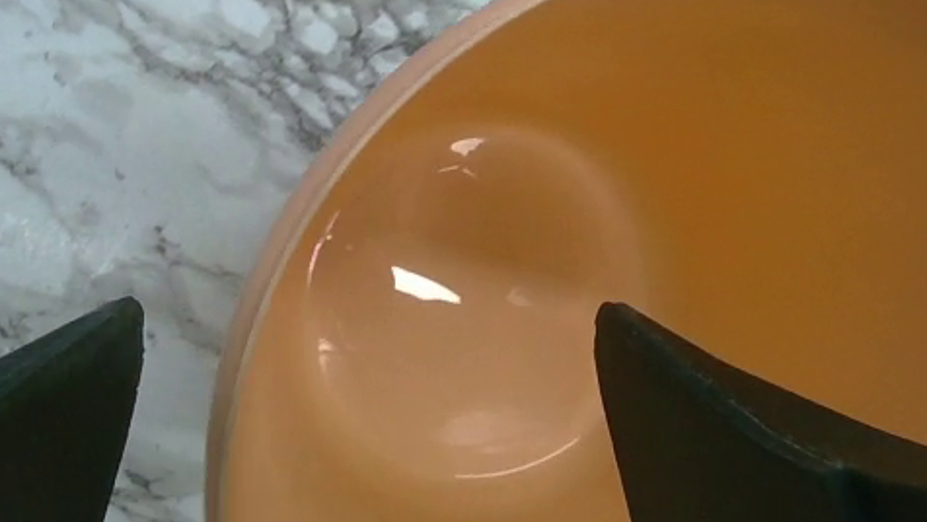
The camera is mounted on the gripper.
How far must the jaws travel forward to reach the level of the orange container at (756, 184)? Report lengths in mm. Approx. 71 millimeters.
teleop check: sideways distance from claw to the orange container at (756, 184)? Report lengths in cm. Roughly 11.1 centimeters right.
